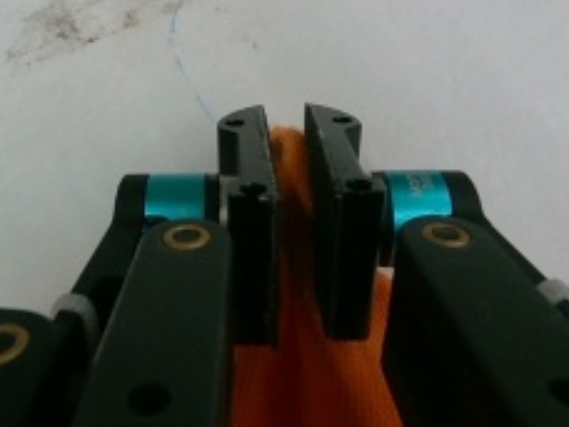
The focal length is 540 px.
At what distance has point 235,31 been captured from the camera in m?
0.133

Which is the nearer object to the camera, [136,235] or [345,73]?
[136,235]

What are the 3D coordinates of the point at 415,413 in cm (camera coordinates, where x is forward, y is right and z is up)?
(7.7, 1.8, -2.7)

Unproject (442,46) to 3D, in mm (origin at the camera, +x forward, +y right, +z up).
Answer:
(132, 38, 41)

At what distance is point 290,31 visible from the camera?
13.3cm

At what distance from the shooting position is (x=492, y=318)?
0.063 m

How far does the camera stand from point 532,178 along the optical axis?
0.389 feet

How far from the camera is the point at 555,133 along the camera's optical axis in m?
0.123

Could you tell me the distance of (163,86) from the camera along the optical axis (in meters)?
0.126

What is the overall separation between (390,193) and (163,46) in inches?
2.89

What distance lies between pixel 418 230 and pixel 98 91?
0.085 m

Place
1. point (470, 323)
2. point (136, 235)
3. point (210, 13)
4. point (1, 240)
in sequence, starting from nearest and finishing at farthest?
point (470, 323) < point (136, 235) < point (1, 240) < point (210, 13)

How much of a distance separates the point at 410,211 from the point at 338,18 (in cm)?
6.7

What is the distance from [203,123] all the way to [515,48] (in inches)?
3.02

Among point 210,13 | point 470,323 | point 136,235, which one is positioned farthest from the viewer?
point 210,13

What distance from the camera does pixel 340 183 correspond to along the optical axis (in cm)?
8.6

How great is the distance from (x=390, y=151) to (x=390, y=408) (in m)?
0.056

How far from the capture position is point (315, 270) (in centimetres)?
9.8

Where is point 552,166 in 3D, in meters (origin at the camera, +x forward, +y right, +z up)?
(0.120, 0.057, 0.010)

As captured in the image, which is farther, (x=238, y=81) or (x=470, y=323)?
(x=238, y=81)

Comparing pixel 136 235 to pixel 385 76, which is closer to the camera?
pixel 136 235

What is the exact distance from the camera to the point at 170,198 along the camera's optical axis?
0.090 metres
